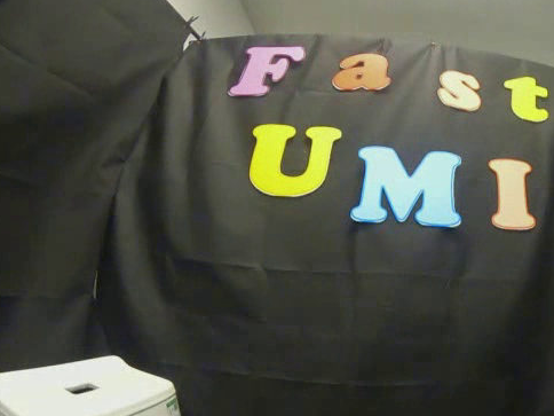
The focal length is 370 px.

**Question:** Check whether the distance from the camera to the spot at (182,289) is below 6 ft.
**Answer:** yes

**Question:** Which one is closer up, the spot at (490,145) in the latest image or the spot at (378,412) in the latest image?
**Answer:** spot at (378,412) in the latest image

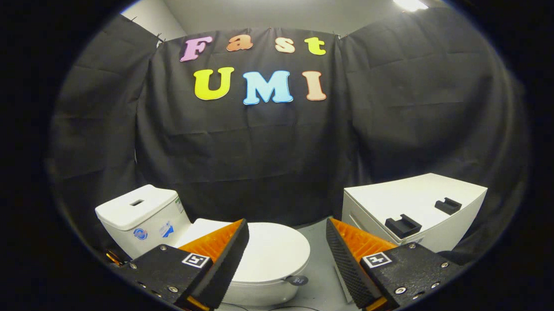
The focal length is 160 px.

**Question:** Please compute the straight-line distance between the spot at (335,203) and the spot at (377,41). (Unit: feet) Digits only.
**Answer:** 5.5

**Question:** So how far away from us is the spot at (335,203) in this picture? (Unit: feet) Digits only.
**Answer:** 4.2

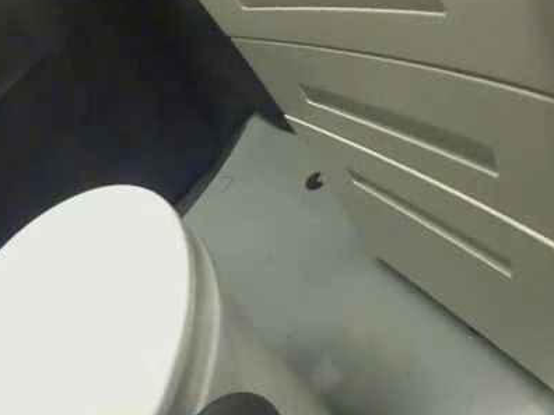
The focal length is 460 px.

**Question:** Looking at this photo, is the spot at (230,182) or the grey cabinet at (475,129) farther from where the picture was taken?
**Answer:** spot at (230,182)

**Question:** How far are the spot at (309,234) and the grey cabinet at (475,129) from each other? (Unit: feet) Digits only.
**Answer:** 1.8

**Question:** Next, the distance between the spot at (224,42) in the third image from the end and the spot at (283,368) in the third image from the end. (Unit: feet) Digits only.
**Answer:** 5.4

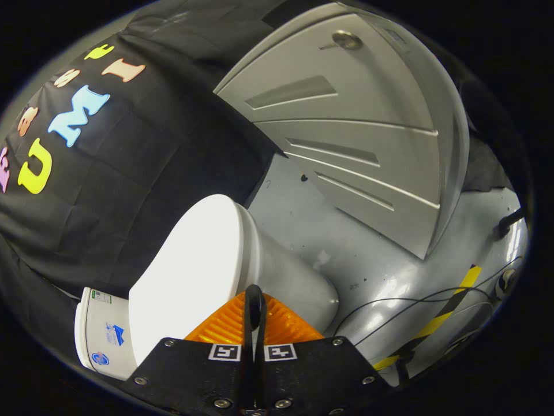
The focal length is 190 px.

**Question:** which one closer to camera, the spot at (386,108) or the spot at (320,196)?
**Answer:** spot at (386,108)

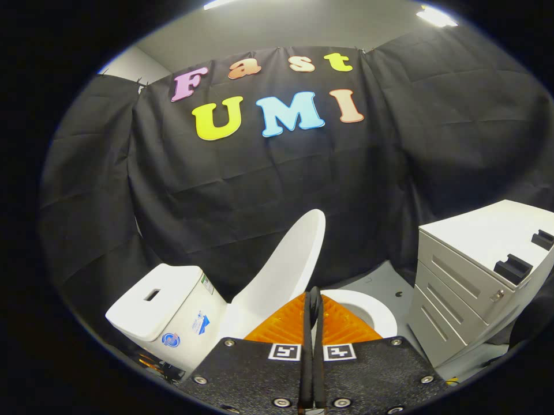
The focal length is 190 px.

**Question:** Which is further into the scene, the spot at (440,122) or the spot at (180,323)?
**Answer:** spot at (440,122)

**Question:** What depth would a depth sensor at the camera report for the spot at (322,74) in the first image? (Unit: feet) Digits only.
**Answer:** 5.0

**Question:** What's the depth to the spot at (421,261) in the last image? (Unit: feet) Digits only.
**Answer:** 1.4

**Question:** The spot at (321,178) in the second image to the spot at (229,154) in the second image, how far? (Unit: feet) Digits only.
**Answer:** 2.4

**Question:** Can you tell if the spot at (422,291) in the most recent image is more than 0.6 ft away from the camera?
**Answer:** yes

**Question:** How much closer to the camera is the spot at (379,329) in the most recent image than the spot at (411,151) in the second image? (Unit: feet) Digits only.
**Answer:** 1.5

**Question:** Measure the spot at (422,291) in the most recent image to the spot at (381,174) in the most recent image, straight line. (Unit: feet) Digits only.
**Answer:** 2.9

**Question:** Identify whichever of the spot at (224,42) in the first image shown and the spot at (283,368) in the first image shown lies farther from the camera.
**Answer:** spot at (224,42) in the first image shown

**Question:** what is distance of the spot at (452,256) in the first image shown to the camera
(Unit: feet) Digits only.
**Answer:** 3.6

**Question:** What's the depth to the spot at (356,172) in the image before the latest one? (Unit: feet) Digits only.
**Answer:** 0.9

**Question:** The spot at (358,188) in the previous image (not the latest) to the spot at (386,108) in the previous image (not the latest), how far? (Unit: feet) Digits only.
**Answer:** 0.8

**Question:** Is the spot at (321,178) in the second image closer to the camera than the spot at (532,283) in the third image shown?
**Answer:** no

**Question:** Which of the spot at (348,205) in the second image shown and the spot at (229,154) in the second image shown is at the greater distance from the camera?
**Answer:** spot at (229,154) in the second image shown

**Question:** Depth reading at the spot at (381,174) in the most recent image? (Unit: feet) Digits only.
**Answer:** 3.5

